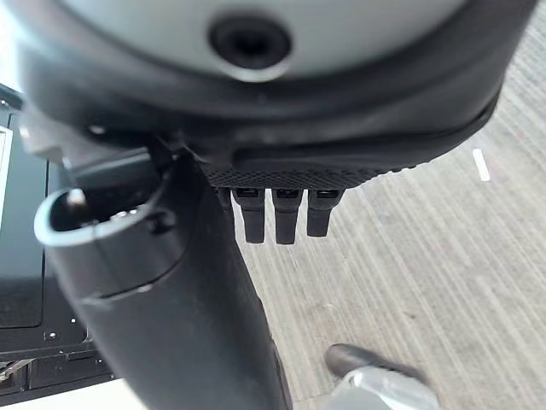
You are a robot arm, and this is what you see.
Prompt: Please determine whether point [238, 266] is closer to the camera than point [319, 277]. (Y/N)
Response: Y

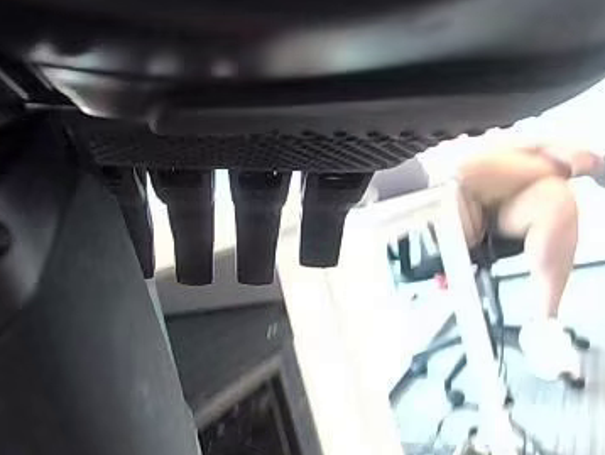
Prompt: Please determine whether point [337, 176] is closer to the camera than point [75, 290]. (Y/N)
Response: N

